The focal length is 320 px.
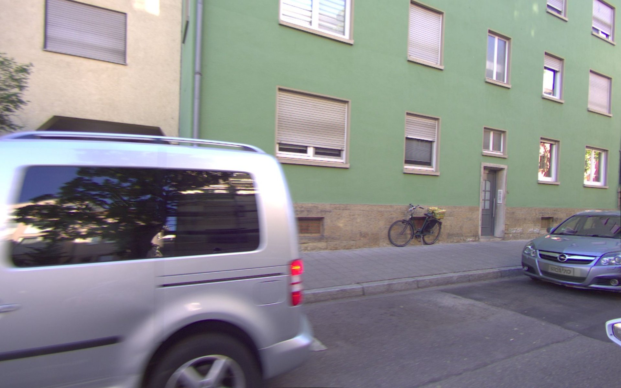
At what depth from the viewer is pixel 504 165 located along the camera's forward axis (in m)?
10.8

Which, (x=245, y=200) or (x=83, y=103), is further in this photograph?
(x=83, y=103)

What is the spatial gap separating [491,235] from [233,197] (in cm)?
1104

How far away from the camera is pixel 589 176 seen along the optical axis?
1403 cm

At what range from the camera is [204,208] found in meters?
1.99

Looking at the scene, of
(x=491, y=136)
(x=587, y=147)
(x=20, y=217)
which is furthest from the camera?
(x=587, y=147)

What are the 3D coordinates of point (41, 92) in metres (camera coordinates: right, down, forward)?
(-6.49, -2.38, 7.61)

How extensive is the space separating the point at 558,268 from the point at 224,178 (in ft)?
20.1

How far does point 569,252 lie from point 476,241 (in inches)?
173

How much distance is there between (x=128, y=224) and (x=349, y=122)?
656cm

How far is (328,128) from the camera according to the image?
7826 mm

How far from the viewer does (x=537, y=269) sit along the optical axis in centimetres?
588

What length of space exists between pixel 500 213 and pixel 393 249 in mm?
5189

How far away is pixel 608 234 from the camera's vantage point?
591cm

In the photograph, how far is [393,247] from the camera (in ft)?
27.4

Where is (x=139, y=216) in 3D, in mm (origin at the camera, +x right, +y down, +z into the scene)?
(-1141, 125, 2095)

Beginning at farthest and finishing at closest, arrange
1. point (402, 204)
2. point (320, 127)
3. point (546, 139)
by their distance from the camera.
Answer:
point (546, 139) > point (402, 204) > point (320, 127)

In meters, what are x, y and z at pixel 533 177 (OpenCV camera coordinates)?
(8.06, -0.68, 11.60)

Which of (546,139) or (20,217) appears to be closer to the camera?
(20,217)

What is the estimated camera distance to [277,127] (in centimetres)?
726

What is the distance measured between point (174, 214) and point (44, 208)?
0.66 metres

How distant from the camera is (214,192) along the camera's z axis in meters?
2.14
